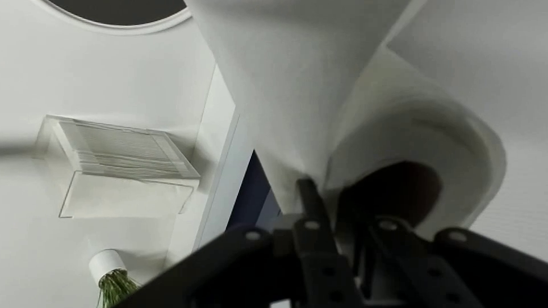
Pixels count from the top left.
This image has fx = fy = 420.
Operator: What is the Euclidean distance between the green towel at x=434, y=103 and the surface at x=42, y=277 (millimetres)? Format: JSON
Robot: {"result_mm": null}
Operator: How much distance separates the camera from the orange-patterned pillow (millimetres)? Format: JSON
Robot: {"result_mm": null}
